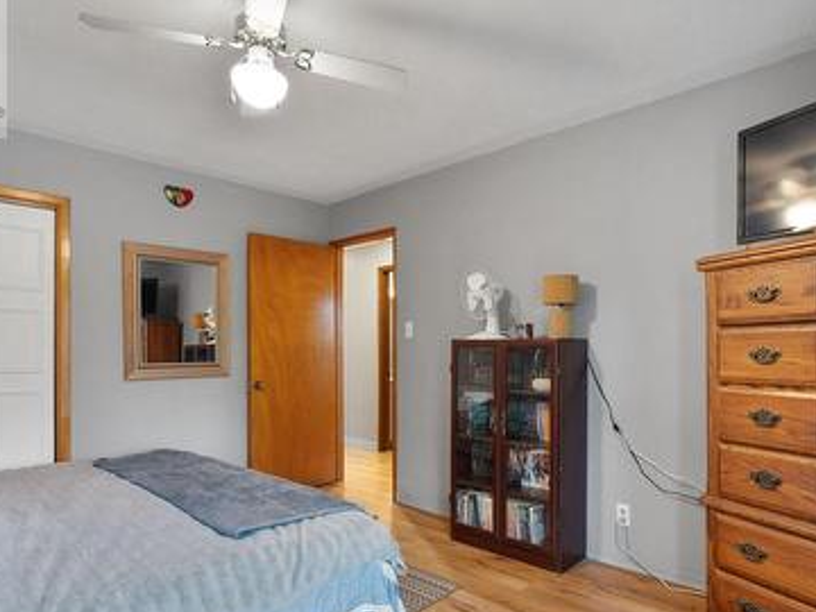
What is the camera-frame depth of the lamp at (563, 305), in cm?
280.9
